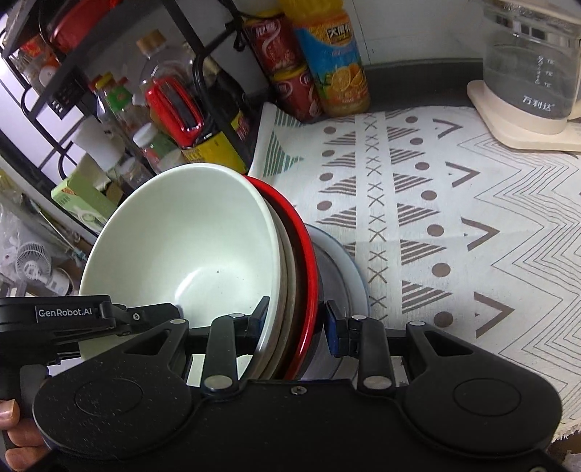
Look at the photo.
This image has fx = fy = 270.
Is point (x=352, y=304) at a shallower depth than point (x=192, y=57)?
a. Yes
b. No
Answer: a
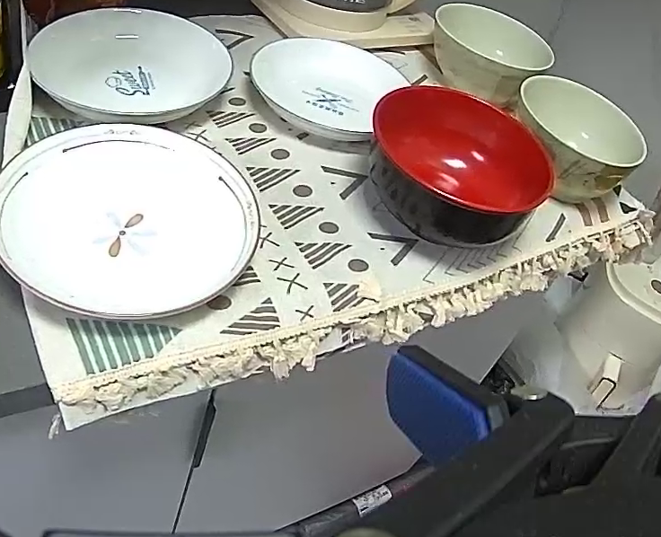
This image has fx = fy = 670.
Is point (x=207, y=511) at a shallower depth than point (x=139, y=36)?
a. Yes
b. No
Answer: b
